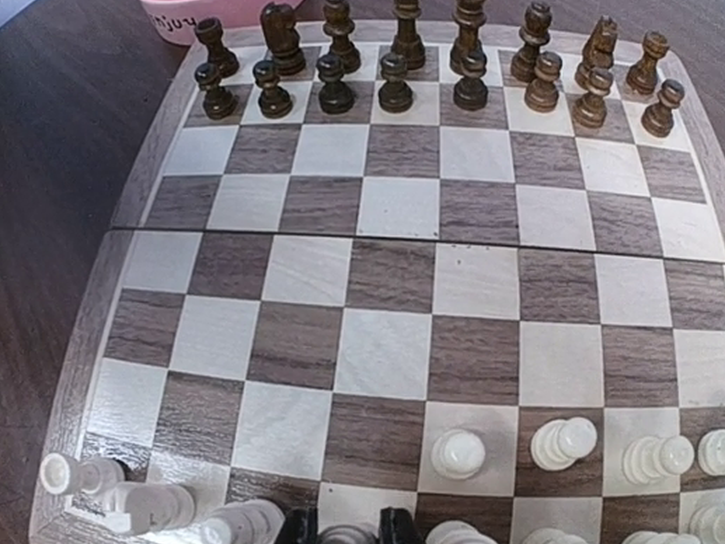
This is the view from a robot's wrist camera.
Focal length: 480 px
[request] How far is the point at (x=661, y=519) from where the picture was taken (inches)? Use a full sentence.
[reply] Relative to the camera, the point at (x=661, y=519) sits at a depth of 4.8 inches.
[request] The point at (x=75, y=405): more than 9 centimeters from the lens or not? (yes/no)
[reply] Yes
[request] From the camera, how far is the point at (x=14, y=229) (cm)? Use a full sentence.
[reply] Looking through the camera, the point at (x=14, y=229) is about 23.1 centimeters away.
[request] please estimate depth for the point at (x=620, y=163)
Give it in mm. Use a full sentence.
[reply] In camera coordinates, the point at (x=620, y=163) has a depth of 184 millimeters.
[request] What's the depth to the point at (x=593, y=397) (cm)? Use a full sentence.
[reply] Seen from the camera, the point at (x=593, y=397) lies at a depth of 14.3 centimeters.
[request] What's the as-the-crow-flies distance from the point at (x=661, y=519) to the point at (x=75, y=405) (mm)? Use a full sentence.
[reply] In the real scene, the point at (x=661, y=519) and the point at (x=75, y=405) are separated by 216 millimeters, point to point.
